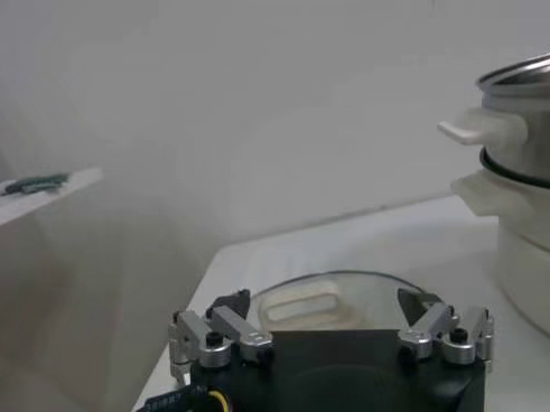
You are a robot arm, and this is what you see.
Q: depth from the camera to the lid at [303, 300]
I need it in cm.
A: 34.6 centimetres
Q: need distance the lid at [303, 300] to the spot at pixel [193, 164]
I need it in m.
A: 0.403 metres
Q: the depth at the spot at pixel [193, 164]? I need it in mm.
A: 671 millimetres
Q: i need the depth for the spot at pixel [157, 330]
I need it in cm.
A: 78.9 centimetres
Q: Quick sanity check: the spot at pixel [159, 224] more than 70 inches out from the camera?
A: No
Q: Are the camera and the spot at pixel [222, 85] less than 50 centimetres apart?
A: No
